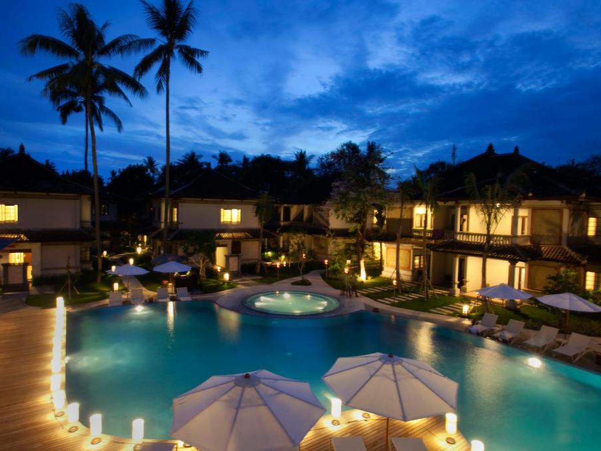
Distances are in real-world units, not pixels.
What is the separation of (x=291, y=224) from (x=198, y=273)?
1492 centimetres

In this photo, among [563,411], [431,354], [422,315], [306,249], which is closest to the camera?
[563,411]

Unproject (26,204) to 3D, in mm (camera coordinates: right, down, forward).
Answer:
(-18432, -1409, 24052)

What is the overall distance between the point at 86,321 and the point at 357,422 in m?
14.6

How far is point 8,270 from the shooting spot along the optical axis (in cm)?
2121

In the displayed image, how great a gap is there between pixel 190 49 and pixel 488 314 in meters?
25.1

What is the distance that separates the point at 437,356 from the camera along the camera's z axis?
14065 mm

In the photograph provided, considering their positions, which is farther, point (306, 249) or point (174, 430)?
point (306, 249)

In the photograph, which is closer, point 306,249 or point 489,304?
point 489,304

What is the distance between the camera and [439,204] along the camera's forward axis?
26.6m

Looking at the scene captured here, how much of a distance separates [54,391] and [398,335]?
42.5 ft

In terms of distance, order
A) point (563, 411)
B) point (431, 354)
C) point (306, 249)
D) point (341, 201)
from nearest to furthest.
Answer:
point (563, 411), point (431, 354), point (341, 201), point (306, 249)

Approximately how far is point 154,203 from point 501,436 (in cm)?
3349

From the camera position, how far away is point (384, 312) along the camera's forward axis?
19317 mm

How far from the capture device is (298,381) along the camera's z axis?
23.2ft

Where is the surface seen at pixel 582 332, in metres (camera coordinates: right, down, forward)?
(12.49, 4.75, 16.04)

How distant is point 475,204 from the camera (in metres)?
22.9

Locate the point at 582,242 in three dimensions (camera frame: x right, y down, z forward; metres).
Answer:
(16.73, 0.99, 21.44)

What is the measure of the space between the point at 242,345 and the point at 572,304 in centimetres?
1340

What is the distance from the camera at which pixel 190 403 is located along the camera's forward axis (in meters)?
6.25

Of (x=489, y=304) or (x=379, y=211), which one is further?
(x=379, y=211)

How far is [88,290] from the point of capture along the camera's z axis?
22497 millimetres

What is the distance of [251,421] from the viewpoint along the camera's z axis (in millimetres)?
5723
